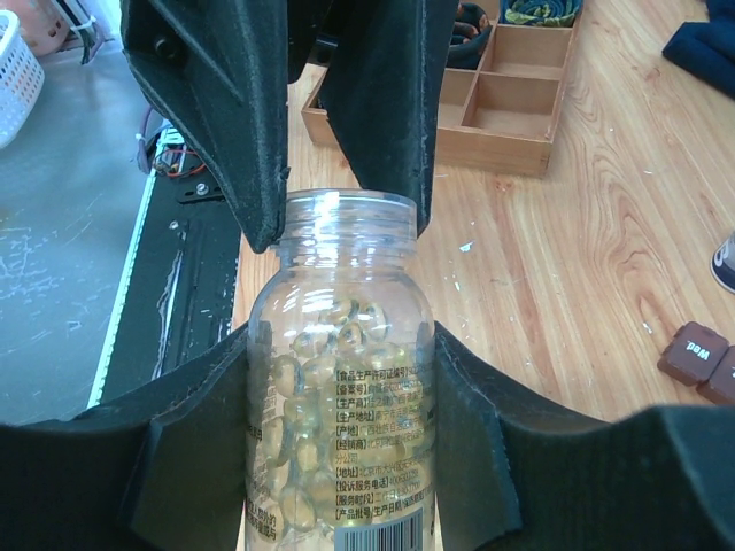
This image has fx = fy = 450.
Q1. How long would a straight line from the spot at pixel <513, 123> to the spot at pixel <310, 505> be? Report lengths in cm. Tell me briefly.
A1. Looks like 47 cm.

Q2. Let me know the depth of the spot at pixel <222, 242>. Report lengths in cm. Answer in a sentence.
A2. Its depth is about 47 cm.

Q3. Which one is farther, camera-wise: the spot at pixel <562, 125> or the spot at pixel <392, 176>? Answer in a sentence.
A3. The spot at pixel <562, 125> is farther.

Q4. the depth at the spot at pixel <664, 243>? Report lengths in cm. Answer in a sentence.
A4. It's 38 cm away.

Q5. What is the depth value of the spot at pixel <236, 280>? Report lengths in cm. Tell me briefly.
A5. 44 cm, roughly.

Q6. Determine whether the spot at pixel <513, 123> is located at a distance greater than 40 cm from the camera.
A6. yes

